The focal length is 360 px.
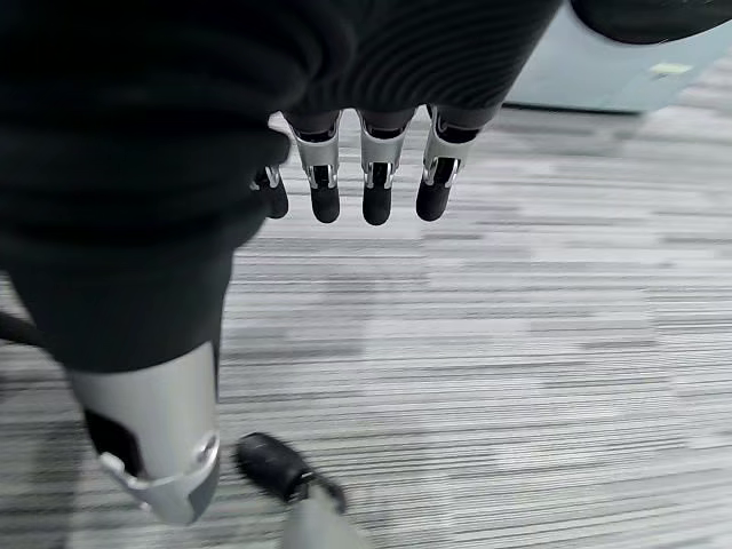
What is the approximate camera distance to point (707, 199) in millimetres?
817

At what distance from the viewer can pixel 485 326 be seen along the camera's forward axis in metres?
0.645

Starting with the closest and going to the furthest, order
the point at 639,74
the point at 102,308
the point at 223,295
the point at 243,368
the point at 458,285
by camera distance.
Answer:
1. the point at 102,308
2. the point at 223,295
3. the point at 243,368
4. the point at 458,285
5. the point at 639,74

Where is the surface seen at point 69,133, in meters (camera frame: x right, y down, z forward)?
(-0.033, -0.019, 0.043)

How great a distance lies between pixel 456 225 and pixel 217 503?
617 millimetres

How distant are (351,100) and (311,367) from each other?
1.759 ft

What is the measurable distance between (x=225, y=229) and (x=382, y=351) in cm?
56.2

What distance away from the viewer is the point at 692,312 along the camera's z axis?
2.312 ft

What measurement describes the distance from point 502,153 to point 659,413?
574mm

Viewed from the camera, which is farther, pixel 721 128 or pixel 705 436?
pixel 721 128

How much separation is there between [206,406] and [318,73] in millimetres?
71

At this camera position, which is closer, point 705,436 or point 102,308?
point 102,308

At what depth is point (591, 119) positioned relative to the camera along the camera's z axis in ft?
2.815

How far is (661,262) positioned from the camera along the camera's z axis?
2.424 feet

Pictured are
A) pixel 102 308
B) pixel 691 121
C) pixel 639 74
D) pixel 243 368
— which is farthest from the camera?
pixel 691 121

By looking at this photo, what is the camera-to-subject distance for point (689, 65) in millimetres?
721

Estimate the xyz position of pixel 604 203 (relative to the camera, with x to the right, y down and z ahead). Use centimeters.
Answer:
(54.7, -19.0, 77.5)

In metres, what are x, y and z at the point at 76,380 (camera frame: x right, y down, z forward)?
(-0.046, 0.015, 0.061)

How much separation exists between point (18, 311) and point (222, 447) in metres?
0.330

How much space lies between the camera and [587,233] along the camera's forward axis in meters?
0.741

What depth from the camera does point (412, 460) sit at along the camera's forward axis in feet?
1.819

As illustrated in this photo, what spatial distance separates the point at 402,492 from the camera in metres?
0.538

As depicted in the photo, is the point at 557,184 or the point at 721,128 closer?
the point at 557,184
